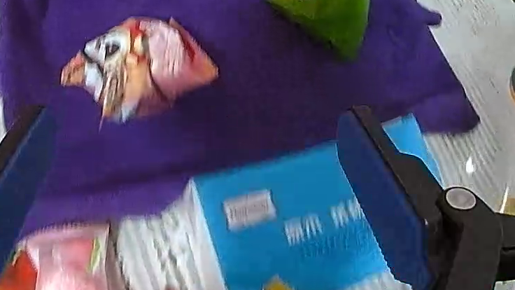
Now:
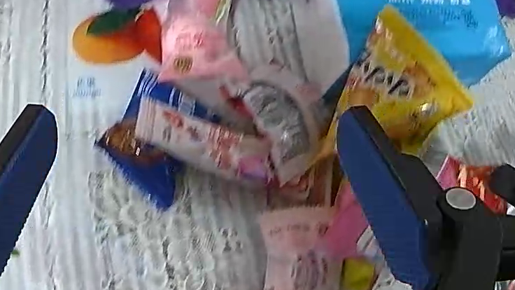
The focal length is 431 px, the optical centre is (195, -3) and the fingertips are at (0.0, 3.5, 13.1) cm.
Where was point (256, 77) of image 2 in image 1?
out of view
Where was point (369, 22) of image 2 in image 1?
[261, 280]
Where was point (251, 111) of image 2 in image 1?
out of view
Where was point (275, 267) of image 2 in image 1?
out of view
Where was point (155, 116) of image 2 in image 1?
out of view
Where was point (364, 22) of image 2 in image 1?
[256, 276]
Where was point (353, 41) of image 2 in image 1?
out of view
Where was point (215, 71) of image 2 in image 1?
out of view
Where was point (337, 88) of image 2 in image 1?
out of view
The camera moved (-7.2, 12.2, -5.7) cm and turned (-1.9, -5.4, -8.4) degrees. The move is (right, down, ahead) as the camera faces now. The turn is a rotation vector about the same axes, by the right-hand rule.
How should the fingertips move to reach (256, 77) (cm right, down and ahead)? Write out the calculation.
In image 1: out of view, so can't triangulate
Estimated depth: about 24.8 cm
Right of the camera = (x - centre x) * depth / focal length = (256 - 195) * 24.8 / 431 = 3.5 cm
Down from the camera = (y - centre y) * depth / focal length = (77 - (-3)) * 24.8 / 431 = 4.6 cm
Offset = (right, down, depth) - fingertips = (3.5, 4.6, 24.8) - (0.0, 3.5, 13.1) = (3.5, 1.1, 11.7) cm
Is that point where the fingertips would close? no
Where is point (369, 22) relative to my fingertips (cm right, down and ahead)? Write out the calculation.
In image 1: (261, 280)
Lens distortion: too large to triangulate
Estimated depth: about 23.6 cm
Right of the camera: about 10.1 cm
Down from the camera: about 1.5 cm
Offset = (right, down, depth) - fingertips = (10.1, 1.5, 23.6) - (0.0, 3.5, 13.1) = (10.1, -2.0, 10.5) cm
Is that point where the fingertips would close? no
